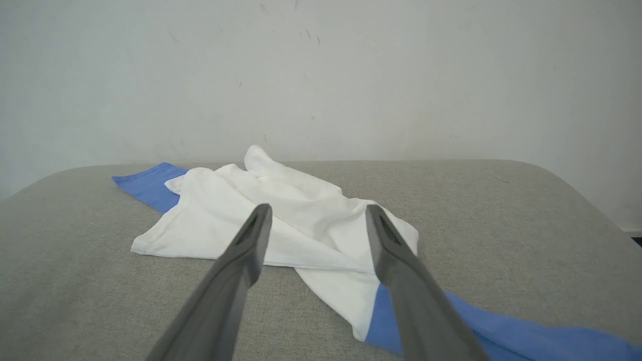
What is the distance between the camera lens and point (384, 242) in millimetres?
91

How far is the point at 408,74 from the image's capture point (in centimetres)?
49.0

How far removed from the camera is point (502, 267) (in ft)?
0.814

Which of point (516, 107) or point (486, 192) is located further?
point (516, 107)

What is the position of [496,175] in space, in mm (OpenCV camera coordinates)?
(287, -38, 397)

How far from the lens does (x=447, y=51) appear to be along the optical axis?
0.457 m

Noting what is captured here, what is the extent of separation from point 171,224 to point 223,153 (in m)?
0.377

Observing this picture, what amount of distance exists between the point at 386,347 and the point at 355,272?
0.212 feet

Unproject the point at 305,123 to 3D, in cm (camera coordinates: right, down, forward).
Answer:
(-3.7, -17.7, 58.1)

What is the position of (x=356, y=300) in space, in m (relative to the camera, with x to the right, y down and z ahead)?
(0.030, 0.088, 0.212)

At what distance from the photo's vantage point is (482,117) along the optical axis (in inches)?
20.31

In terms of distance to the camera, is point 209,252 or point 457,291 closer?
point 457,291

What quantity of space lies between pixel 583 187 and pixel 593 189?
2.7 cm

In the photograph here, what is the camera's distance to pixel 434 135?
0.553 meters

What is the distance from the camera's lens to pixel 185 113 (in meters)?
0.611

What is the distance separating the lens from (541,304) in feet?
0.702

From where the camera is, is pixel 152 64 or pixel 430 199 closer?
pixel 430 199

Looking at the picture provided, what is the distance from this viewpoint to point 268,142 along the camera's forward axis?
24.57 inches

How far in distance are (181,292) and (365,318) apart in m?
0.185

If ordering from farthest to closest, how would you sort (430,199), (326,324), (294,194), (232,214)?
(430,199) → (232,214) → (294,194) → (326,324)

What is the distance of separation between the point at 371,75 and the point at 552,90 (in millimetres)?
358

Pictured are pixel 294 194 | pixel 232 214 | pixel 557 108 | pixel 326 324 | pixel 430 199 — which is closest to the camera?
pixel 326 324
